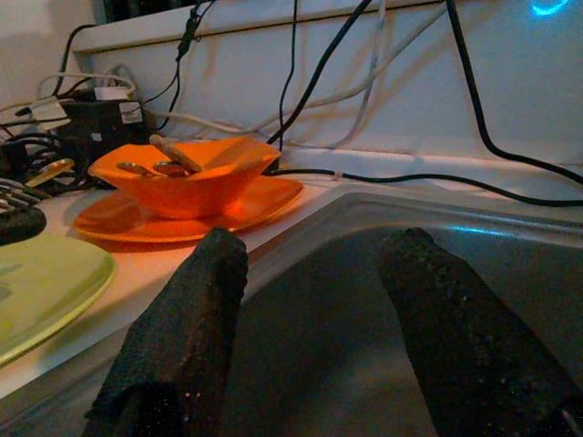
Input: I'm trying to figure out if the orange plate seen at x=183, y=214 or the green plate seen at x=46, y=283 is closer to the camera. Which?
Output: green plate
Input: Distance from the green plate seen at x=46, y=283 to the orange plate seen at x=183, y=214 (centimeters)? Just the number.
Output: 13.7
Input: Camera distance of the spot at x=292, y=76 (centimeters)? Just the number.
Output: 47.1
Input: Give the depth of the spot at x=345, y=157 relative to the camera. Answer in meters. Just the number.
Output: 0.471
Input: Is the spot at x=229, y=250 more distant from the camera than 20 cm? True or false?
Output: false
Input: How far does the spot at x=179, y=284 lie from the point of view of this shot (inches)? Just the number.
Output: 2.9
